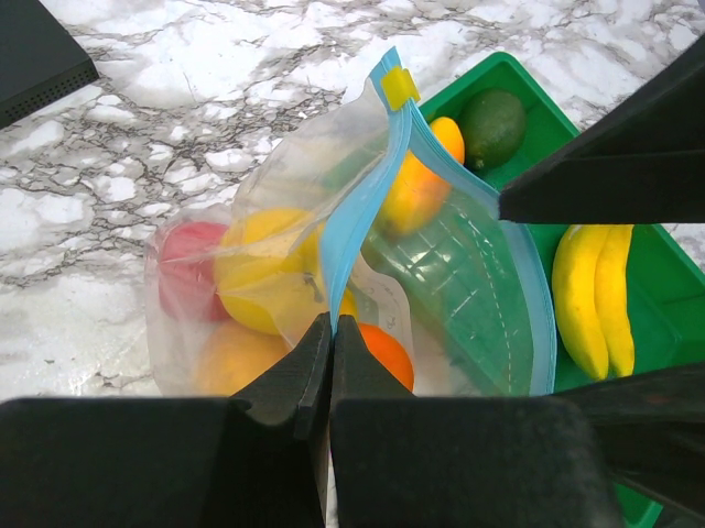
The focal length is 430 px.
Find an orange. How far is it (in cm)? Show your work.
Position in the image: (388, 351)
Opposite edges: (361, 323), (413, 376)
Size in the image = √((413 - 361)² + (376 - 323)²) = 74 px
Real size ≈ 4.6 cm
Distance from the camera = focal length × real size / size in the image = 430 × 4.6 / 74 = 26.7 cm
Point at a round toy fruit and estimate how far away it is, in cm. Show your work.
Position in the image: (187, 285)
Opposite edges: (192, 222), (192, 319)
Size in the image = 319 - 222 = 97 px
Real size ≈ 7.7 cm
Distance from the camera = focal length × real size / size in the image = 430 × 7.7 / 97 = 34.1 cm
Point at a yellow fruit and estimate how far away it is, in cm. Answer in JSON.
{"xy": [610, 272], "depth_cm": 41.4}
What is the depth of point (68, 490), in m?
0.029
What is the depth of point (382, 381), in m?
0.087
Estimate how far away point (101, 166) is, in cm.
34.7
